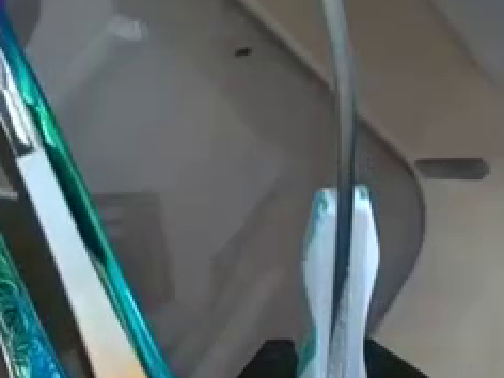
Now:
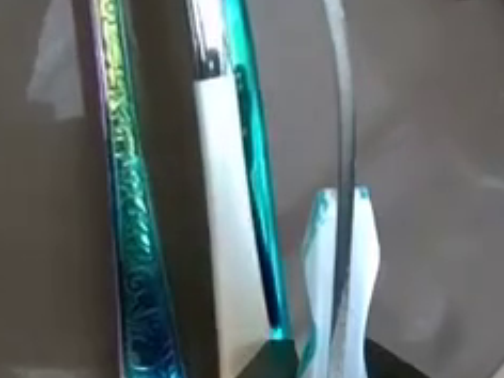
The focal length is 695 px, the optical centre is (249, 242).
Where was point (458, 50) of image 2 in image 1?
[248, 92]
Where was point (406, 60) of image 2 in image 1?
[204, 108]
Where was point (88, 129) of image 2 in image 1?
out of view
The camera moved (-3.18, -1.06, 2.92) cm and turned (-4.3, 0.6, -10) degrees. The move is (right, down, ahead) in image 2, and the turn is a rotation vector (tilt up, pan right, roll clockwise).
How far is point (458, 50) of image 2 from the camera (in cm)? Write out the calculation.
Match in image 1: (248, 92)
Lens distortion: small
With the camera's turn undone = (248, 92) rotated by (4.3, -0.6, 10) degrees = (272, 38)
Shift in x = 272 - 458 = -186 px
Pixels from centre = 272 - 249 = 23 px
Depth = (focal length * move right - pixels from centre * move ahead) / shift = (695 * (-3.18) - 23 * 2.92) / (-186) = (-2210.1 - 67.16) / (-186) = -2277.26 / (-186) = 12.2 cm
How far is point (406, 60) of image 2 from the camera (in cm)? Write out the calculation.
Match in image 1: (204, 108)
Lens distortion: small
With the camera's turn undone = (204, 108) rotated by (4.3, -0.6, 10) degrees = (225, 47)
Shift in x = 225 - 406 = -181 px
Pixels from centre = 225 - 249 = -24 px
Depth = (focal length * move right - pixels from centre * move ahead) / shift = (695 * (-3.18) - (-24) * 2.92) / (-181) = (-2210.1 - (-70.08)) / (-181) = -2140.02 / (-181) = 11.8 cm
